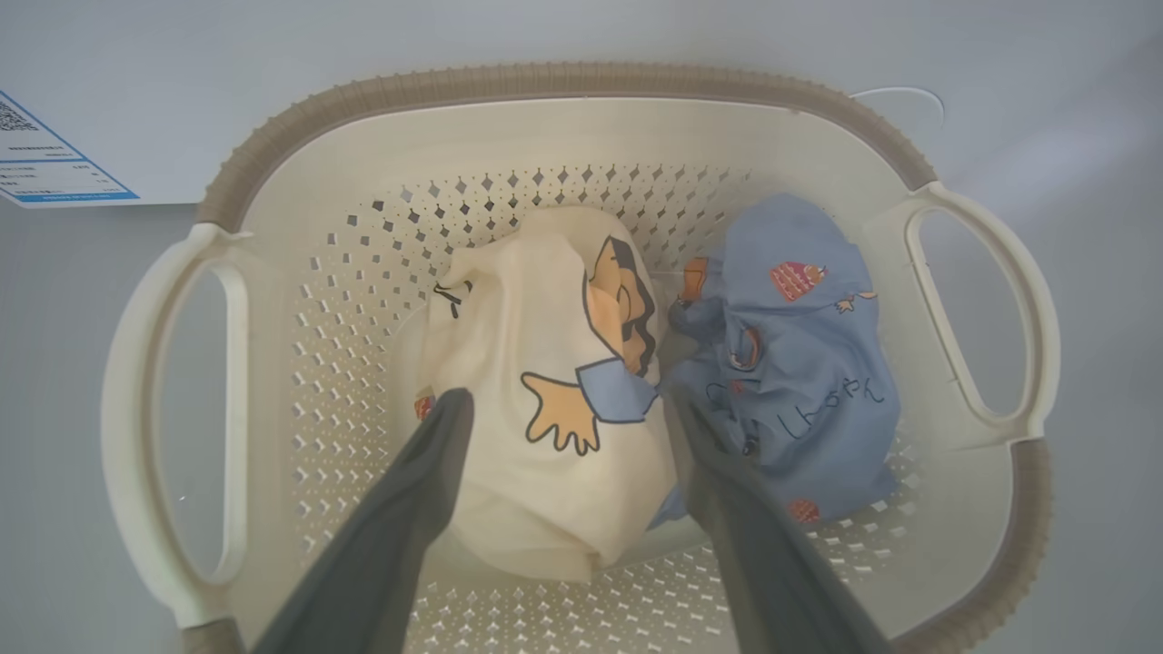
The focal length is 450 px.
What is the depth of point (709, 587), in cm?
20.7
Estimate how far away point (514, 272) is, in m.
0.20
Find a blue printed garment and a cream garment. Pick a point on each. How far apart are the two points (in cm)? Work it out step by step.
Blue printed garment: at (789, 375), depth ≈ 20.8 cm
Cream garment: at (542, 310), depth ≈ 18.5 cm
Difference across the image ≈ 11.6 cm
Depth difference = 20.8 - 18.5 = 2.3 cm
Total distance = √(difference across the image² + depth difference²) = √(11.6² + 2.3²) = 11.8 cm
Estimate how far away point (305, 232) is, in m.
0.18
